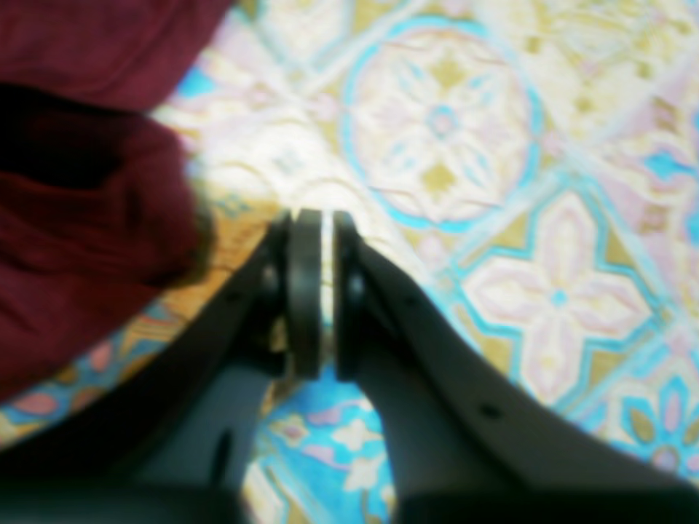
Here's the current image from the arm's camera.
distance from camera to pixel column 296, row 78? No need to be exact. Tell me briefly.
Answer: 16 centimetres or so.
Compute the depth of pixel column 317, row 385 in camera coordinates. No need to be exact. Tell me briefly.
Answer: 16 centimetres from the camera.
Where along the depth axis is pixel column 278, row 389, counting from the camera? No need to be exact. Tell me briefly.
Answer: It's about 16 centimetres away.
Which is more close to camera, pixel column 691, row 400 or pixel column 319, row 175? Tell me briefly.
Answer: Pixel column 319, row 175 is closer.
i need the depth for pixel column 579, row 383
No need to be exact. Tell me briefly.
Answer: It's roughly 18 centimetres from the lens.
